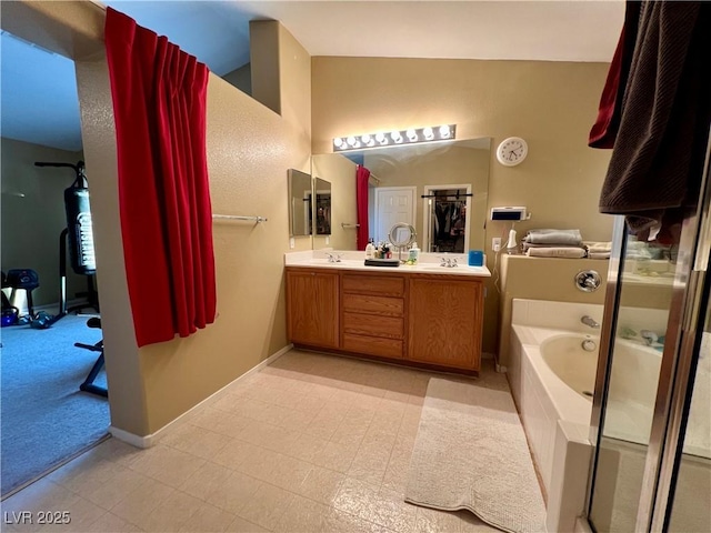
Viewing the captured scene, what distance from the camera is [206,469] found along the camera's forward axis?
1347 millimetres

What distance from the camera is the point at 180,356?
5.34ft

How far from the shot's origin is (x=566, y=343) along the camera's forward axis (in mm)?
1903

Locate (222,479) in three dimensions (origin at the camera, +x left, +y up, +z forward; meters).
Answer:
(0.61, -0.98, 1.29)

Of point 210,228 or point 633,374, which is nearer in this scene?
point 633,374

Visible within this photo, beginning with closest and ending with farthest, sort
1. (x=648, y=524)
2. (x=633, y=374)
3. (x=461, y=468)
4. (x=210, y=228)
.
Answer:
(x=648, y=524), (x=633, y=374), (x=461, y=468), (x=210, y=228)

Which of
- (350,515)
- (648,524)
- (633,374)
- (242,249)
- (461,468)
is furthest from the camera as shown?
(242,249)

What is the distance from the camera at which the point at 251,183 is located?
2.08m

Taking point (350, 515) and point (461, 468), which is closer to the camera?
point (350, 515)

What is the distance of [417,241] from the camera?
8.69 feet

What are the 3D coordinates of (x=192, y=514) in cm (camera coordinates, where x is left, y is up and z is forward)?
(65, -100, 113)

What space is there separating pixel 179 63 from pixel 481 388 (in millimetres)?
2720

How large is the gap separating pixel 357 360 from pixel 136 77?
7.63 feet

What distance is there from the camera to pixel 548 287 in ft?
6.72

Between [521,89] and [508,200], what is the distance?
880mm

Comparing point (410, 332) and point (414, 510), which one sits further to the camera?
point (410, 332)

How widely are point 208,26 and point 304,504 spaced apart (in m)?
3.34

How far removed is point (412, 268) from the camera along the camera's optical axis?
231 centimetres

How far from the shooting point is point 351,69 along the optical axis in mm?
2678

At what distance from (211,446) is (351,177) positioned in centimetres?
240

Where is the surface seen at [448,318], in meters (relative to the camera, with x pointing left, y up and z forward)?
(-0.70, -0.39, 2.12)

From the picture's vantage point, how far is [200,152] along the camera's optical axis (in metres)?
1.58

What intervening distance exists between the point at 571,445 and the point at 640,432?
242 millimetres
